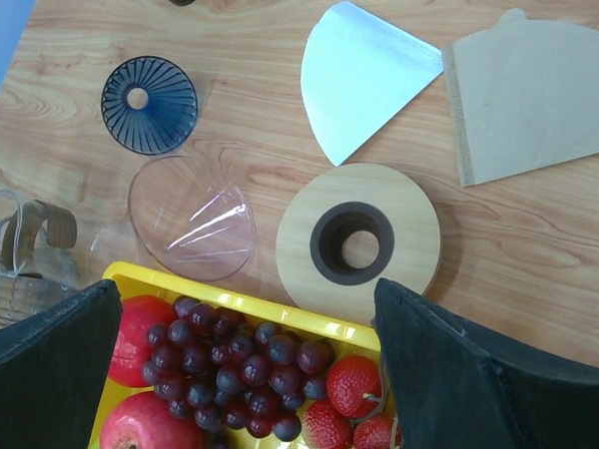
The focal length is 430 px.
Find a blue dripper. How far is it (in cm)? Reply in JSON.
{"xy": [150, 103], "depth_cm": 46.9}
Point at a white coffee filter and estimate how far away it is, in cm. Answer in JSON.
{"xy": [360, 76], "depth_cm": 34.0}
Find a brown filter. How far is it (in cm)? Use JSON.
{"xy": [548, 90], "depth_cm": 26.9}
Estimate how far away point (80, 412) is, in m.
0.115
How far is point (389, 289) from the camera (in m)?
0.133
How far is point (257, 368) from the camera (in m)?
0.289
